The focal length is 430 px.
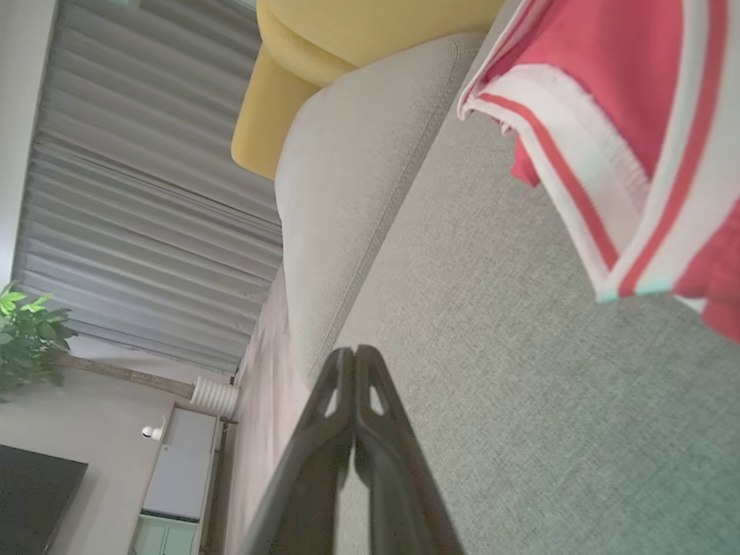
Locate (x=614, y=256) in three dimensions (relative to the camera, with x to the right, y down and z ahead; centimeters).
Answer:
(6.0, -0.5, 11.0)

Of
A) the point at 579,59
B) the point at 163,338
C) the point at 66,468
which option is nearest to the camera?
the point at 579,59

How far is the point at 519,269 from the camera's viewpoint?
20.2 centimetres

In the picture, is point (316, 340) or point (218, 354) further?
point (218, 354)

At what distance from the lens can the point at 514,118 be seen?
169 millimetres

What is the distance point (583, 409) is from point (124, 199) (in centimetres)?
387.6

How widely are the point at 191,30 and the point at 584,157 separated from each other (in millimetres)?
3693

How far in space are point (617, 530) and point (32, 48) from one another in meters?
3.992

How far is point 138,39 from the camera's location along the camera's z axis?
3.072 m

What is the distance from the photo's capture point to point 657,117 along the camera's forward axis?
110 millimetres

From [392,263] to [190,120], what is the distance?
11.330 ft

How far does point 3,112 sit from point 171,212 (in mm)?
1272

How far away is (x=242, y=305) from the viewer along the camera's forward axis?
3.909 meters

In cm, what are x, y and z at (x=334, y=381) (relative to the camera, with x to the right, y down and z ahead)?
(-0.7, 2.2, 8.7)

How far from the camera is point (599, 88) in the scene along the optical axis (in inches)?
4.77

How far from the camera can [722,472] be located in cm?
10.7

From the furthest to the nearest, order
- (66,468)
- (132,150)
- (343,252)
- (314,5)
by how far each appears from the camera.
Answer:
1. (132,150)
2. (66,468)
3. (314,5)
4. (343,252)

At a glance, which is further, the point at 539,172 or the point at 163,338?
the point at 163,338

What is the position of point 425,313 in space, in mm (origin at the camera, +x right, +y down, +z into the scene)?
(33, 22, 262)

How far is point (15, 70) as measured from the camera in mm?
2917

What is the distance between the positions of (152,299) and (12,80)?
5.995ft

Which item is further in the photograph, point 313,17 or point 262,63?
point 262,63

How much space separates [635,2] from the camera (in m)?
0.119
